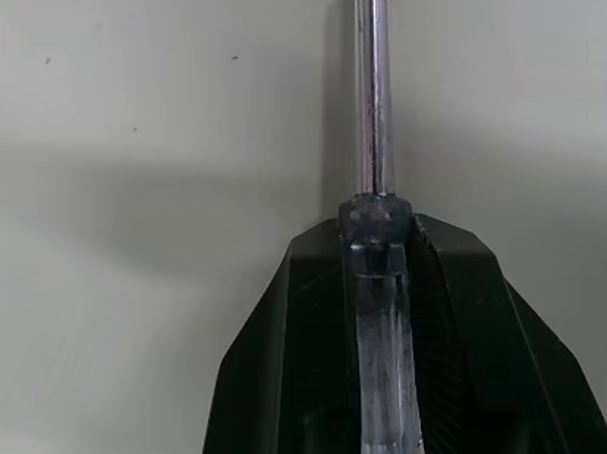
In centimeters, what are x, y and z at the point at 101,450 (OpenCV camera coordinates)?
(-3.7, 4.1, 11.0)

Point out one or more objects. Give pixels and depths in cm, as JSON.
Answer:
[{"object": "screwdriver", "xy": [373, 62], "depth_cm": 10.0}]

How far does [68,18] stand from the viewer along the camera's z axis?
0.104 metres

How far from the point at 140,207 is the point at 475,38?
67 mm

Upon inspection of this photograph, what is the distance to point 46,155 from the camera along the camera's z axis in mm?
107

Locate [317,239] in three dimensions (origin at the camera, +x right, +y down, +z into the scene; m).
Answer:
(0.002, 0.002, 0.088)

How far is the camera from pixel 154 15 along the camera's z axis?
103 mm

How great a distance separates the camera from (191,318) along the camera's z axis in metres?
0.107

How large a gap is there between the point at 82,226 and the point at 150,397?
0.111 feet

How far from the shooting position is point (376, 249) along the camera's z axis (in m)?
0.095

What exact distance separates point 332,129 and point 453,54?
0.025 metres

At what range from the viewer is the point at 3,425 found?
11.2 cm

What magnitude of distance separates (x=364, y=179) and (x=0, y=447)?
0.085m

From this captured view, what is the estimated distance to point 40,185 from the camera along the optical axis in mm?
107

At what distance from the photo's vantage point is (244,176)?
0.341 ft
